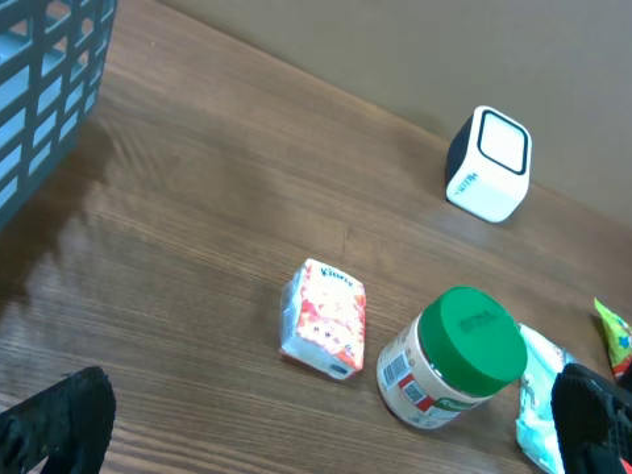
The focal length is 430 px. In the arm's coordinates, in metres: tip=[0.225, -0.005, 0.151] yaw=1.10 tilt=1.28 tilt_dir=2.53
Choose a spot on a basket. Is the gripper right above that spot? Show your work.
Basket: pixel (25, 44)
Going straight down, the gripper lands: below the image
Gap right in the image ≈ -0.128 m
Gap up in the image ≈ 0.138 m
Image right, in the arm's axes = (cos(yaw), sin(yaw)) = (cos(1.10), sin(1.10)) = (0.454, 0.891)
Image up, in the arm's axes = (-sin(yaw), cos(yaw)) = (-0.891, 0.454)
Move = gap right * image right + gap up * image up = -0.128 * (0.454, 0.891) + 0.138 * (-0.891, 0.454) = (-0.181, -0.051) m
Target = tip + move = (0.225, -0.005) + (-0.181, -0.051) = (0.044, -0.056) m
Length of the move = sqrt((-0.181)^2 + (-0.051)^2) = 0.188 m
Lined up (within 0.02 m)? 0.188 >= 0.02, so no
